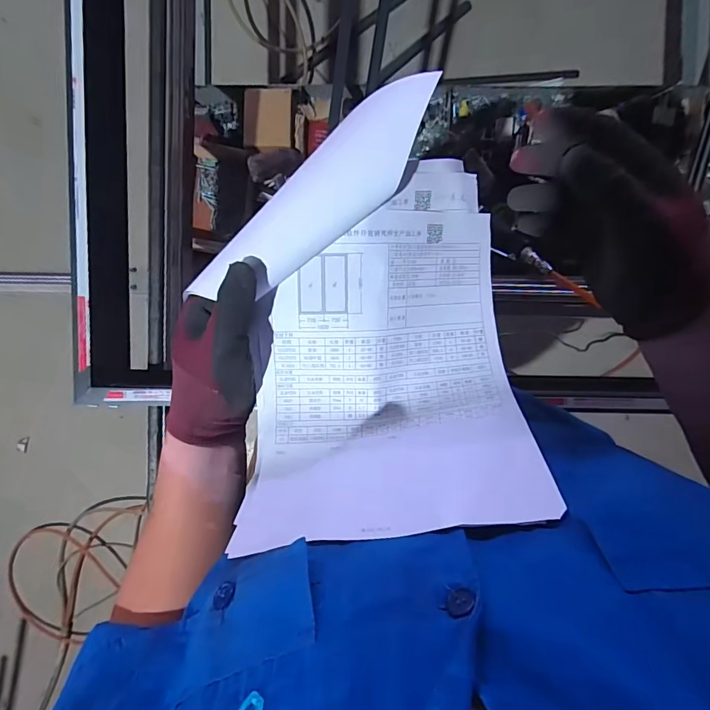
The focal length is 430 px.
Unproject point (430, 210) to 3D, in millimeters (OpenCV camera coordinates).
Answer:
(62, -119, 358)

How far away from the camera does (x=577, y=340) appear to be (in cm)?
146.2

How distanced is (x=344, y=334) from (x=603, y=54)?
2048mm

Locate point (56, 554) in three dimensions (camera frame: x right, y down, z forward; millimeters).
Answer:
(-1162, 777, 1685)

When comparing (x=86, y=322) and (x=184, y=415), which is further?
(x=86, y=322)

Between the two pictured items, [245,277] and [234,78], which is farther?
[234,78]

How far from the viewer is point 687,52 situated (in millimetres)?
1284

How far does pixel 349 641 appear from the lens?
200mm

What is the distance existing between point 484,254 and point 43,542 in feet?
6.649

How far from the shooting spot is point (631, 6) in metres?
1.595

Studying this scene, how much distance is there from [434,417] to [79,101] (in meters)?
0.658

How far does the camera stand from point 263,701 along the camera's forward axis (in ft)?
0.634

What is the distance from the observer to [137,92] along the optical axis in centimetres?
69.9

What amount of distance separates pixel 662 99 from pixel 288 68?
1227 mm

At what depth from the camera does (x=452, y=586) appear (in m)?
0.214

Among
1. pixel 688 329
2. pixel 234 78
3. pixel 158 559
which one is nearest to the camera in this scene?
pixel 688 329

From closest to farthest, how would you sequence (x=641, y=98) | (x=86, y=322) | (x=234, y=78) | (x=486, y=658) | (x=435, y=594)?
(x=486, y=658), (x=435, y=594), (x=86, y=322), (x=641, y=98), (x=234, y=78)

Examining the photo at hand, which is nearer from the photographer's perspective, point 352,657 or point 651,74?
point 352,657

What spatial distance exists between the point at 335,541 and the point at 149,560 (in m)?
0.199

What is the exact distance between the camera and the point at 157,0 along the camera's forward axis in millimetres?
670

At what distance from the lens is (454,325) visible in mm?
387

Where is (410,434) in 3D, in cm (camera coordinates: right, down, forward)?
(4.4, 6.3, 34.6)

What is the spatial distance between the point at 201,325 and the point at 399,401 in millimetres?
173
